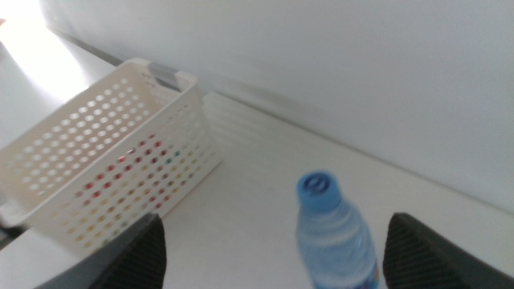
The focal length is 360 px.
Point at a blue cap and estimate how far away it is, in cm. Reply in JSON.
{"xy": [316, 188], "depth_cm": 28.1}
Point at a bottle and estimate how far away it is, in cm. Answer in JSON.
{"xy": [336, 249], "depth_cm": 27.3}
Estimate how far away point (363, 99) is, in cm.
42.4
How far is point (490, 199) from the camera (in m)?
0.388
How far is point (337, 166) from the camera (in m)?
0.520
